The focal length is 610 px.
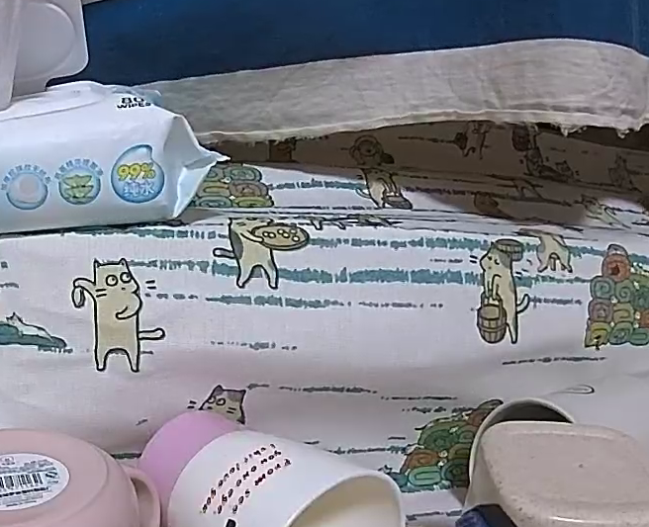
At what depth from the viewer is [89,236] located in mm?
263

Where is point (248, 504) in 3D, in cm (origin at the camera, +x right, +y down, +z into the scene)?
(-2.5, 8.5, 20.2)

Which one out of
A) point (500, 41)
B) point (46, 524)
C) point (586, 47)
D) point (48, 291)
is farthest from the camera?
point (500, 41)

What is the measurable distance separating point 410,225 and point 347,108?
8.5 cm

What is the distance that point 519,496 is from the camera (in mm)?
155

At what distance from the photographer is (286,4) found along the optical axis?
327mm

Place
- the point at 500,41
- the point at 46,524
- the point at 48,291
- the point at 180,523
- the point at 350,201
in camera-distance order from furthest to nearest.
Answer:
the point at 350,201
the point at 500,41
the point at 48,291
the point at 180,523
the point at 46,524

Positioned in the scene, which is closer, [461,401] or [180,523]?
[180,523]

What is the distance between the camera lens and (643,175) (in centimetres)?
53.9

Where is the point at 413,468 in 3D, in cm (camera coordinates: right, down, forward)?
(5.5, 11.7, 34.2)

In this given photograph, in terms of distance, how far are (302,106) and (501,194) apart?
0.542 feet

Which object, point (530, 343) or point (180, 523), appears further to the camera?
point (530, 343)

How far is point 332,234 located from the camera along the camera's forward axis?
11.81 inches

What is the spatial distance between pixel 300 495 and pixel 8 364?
0.508 feet

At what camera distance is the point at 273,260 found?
0.939ft

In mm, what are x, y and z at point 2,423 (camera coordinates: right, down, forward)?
(-153, 76, 254)

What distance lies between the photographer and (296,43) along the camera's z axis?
1.111ft

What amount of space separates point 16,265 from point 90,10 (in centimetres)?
16.7

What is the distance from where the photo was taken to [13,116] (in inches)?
9.81

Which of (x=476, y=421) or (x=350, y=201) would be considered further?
(x=350, y=201)

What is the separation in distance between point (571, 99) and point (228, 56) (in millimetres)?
194

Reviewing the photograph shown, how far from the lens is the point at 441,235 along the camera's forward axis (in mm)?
316

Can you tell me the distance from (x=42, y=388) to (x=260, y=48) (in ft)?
0.73
